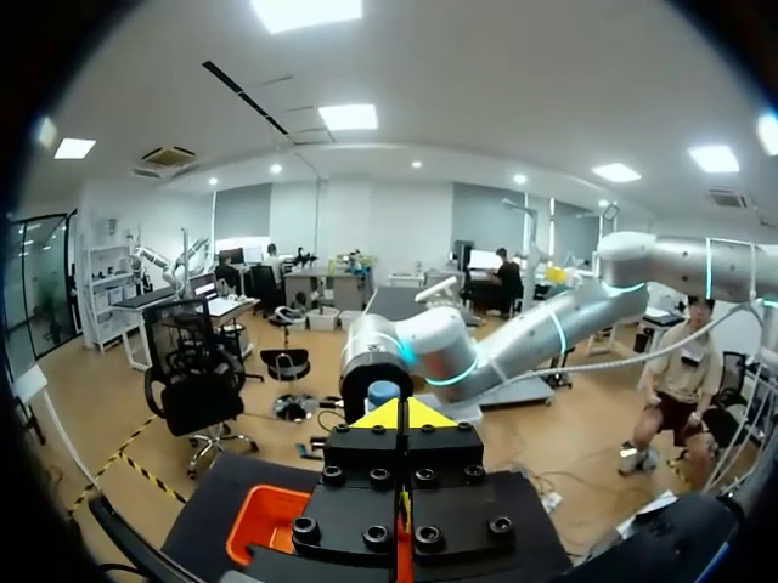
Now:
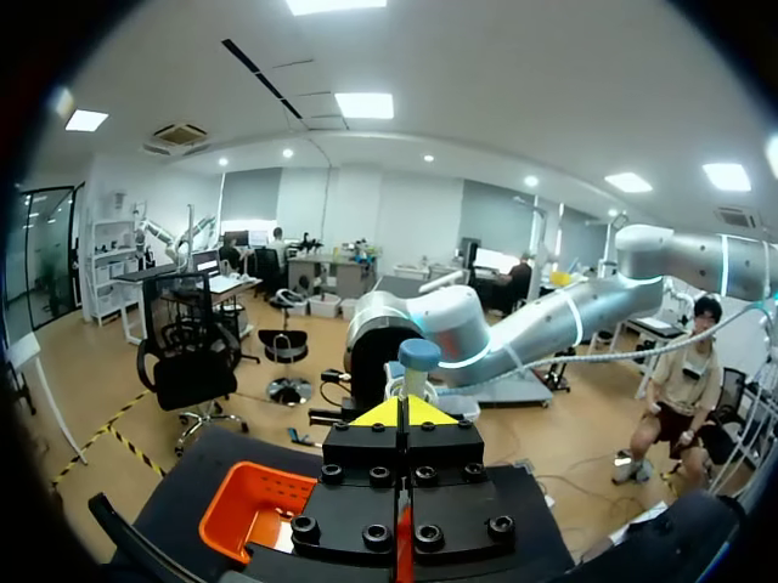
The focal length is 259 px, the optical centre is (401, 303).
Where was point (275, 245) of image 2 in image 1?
[270, 262]
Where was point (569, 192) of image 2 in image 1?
[558, 187]
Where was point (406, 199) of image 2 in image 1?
[397, 207]
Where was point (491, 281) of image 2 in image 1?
[487, 282]
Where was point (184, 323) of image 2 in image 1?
[186, 347]
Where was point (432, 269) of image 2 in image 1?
[427, 274]
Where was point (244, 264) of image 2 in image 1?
[241, 282]
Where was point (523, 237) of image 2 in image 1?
[516, 235]
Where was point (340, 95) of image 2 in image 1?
[324, 109]
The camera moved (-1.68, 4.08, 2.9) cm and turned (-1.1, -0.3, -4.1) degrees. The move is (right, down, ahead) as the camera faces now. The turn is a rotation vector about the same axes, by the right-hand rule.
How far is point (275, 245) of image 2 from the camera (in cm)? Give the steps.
Match in image 1: (270, 262)
Lens distortion: too large to triangulate
Depth ≈ 374.5 cm
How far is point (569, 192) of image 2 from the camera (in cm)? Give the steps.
Match in image 1: (558, 187)
Lens distortion: too large to triangulate
Depth ≈ 371.2 cm
